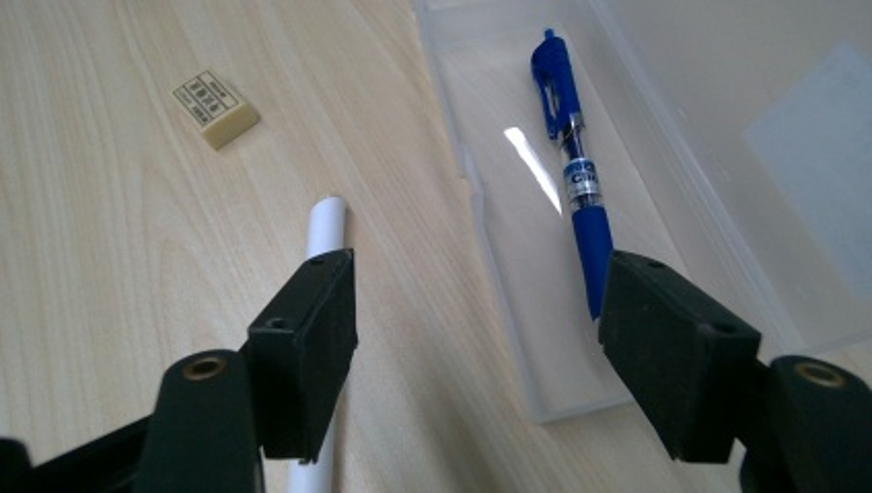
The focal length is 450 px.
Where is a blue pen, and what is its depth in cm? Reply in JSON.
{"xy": [550, 62], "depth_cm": 18.6}
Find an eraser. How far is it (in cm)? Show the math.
Pixel: (212, 103)
Opposite edges: (196, 77), (237, 136)
Size in pixels = √((237 - 196)² + (136 - 77)²) = 72 px
True size ≈ 3.2 cm
Distance from the camera = focal length · true size / size in pixels = 450 · 3.2 / 72 = 20.0 cm
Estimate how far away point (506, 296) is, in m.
0.154
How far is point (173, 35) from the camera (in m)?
0.226
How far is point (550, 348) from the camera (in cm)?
14.6
